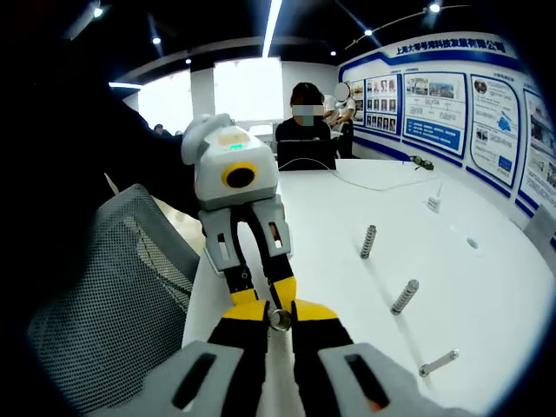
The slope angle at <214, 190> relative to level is 63 deg.
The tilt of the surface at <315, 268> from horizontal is 0 deg.
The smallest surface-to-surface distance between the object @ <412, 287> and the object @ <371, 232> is 100 mm.
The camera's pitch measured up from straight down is 61 deg.
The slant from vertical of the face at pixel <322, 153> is 9 deg.
